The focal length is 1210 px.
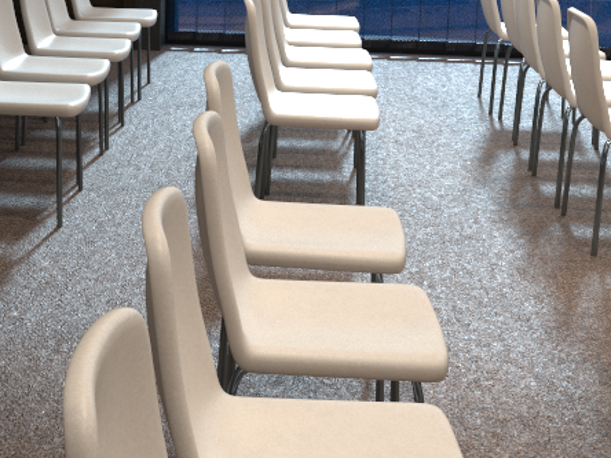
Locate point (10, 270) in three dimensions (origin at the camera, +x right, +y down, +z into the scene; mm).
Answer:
(-1025, 141, 4234)

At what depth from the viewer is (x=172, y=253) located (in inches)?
83.9

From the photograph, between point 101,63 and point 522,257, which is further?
point 101,63

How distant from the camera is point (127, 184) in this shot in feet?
17.4

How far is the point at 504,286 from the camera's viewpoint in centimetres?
433

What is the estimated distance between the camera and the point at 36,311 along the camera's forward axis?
3.90 meters

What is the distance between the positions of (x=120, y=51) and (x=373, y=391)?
2.88 metres

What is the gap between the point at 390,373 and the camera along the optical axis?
8.27ft

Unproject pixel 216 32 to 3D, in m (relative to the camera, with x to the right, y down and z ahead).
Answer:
(-0.65, -1.44, 8.81)

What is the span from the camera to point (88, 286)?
4.12 meters

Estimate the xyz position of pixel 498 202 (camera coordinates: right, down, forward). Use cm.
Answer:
(83, -12, 531)

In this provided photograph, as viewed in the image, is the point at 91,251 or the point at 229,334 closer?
the point at 229,334

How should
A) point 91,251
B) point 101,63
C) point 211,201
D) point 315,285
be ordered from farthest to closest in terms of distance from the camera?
point 101,63 → point 91,251 → point 315,285 → point 211,201

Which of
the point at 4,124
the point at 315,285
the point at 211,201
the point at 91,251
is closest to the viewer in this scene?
the point at 211,201

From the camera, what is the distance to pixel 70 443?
131 centimetres

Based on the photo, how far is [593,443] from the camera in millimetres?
3275

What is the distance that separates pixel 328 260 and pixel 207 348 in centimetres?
89

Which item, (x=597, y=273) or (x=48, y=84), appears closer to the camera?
(x=597, y=273)

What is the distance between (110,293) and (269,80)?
1.29m

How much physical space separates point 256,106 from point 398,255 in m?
3.94

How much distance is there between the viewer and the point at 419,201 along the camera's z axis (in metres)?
5.27

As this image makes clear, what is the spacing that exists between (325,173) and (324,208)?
216 centimetres

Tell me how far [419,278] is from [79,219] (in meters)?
1.38
